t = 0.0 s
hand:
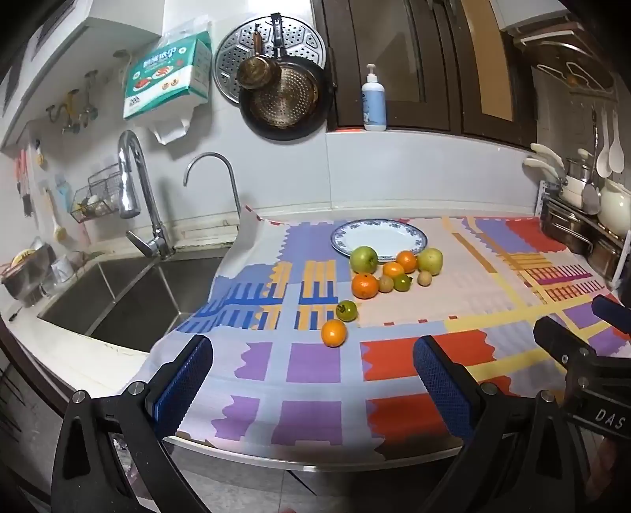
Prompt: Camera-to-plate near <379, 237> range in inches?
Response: 21.6

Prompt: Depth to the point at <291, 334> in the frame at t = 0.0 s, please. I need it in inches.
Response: 12.5

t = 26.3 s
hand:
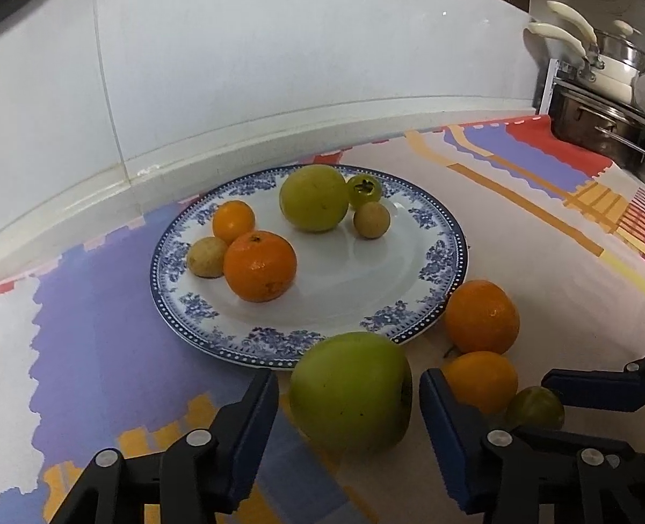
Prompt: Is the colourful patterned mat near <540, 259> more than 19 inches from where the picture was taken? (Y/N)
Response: N

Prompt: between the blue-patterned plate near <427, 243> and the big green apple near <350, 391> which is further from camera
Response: blue-patterned plate

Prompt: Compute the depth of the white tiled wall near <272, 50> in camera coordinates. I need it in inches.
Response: 10.2

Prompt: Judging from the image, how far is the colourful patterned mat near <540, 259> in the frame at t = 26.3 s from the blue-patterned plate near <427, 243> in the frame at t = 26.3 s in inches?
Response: 3.8

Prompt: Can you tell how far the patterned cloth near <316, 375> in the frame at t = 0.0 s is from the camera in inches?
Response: 10.1

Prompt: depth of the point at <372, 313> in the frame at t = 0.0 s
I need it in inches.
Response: 13.3

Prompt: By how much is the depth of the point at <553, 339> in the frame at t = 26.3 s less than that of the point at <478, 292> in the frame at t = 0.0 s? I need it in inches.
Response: 7.2

